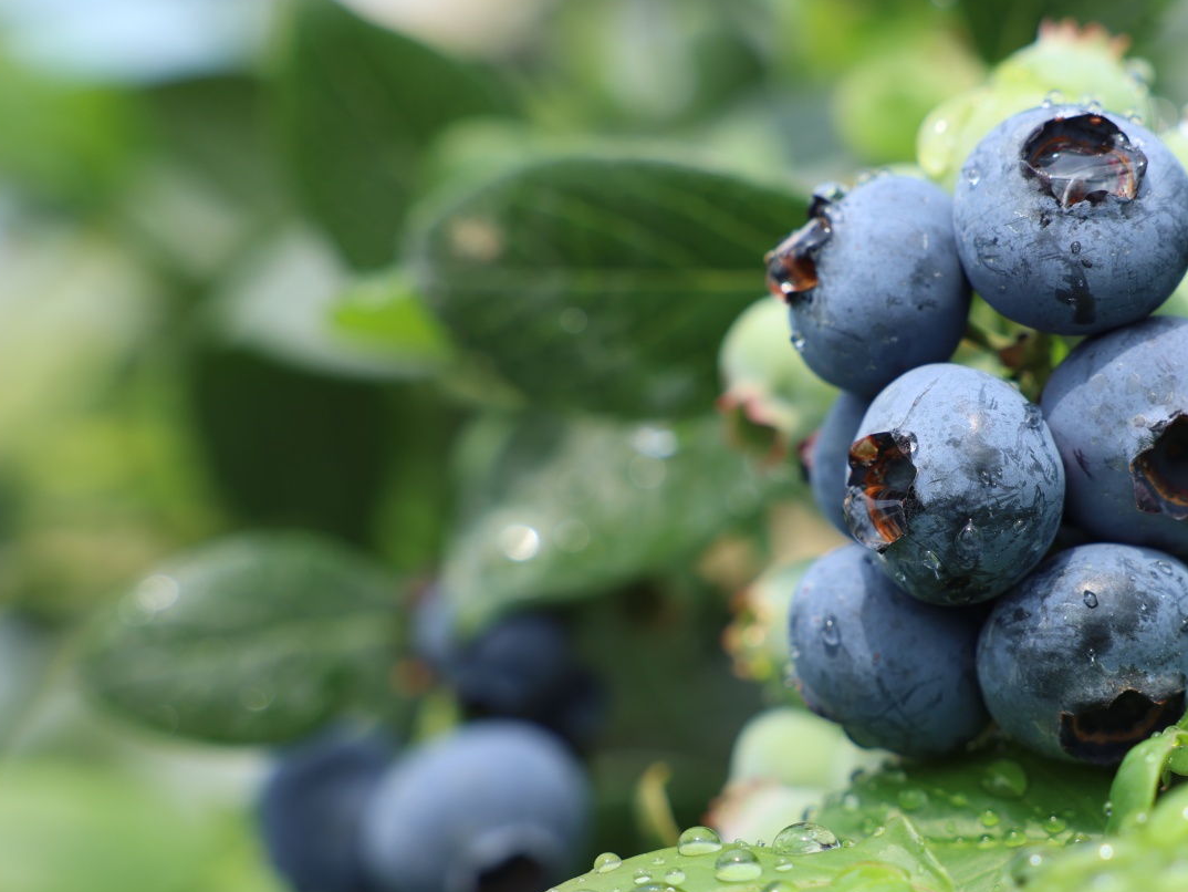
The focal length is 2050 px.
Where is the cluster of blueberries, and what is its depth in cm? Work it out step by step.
Pixel: (1006, 480)
Endpoints: (1023, 742), (1032, 109)
Span in the image = sqrt((1032 - 1023)^2 + (742 - 109)^2) = 633 px
Physical span ≈ 4.1 cm
Depth = focal length * physical span / span in the image = 2050 * 4.1 / 633 = 13.3 cm
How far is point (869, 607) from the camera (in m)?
0.136
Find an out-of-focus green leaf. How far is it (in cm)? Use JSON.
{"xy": [1154, 874], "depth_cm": 10.6}
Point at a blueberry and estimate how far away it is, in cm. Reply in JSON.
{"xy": [1165, 432], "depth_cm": 13.1}
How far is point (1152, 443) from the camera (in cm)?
13.0
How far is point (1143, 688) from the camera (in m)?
0.129
